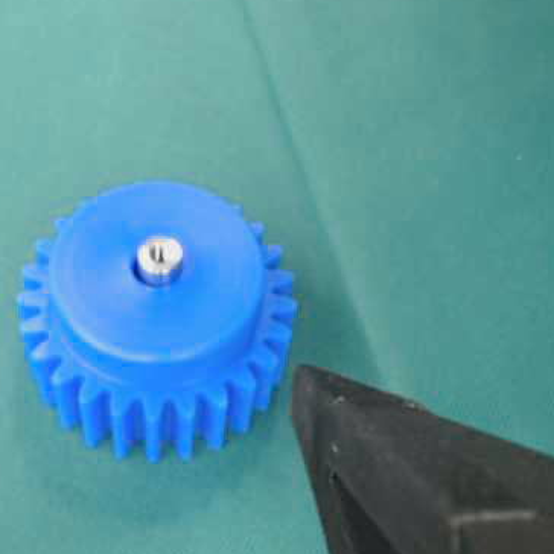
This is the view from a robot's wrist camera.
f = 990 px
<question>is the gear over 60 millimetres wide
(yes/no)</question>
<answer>Yes.</answer>
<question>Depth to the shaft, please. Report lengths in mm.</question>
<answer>It's 267 millimetres away.</answer>
